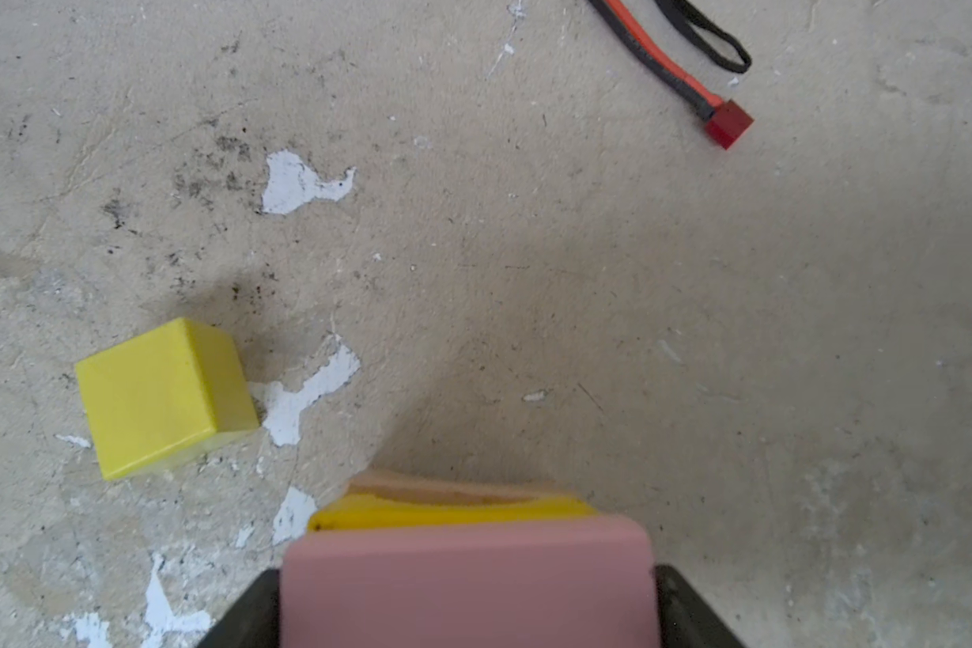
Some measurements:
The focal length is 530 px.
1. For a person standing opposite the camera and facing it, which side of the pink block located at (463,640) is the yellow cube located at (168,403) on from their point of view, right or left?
right
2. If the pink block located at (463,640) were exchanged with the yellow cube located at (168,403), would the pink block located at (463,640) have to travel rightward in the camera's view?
no
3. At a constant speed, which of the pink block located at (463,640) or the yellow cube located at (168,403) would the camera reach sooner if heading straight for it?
the pink block
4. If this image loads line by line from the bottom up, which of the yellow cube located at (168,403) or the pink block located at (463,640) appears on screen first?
the pink block
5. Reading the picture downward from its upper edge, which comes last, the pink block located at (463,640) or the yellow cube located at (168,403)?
the pink block
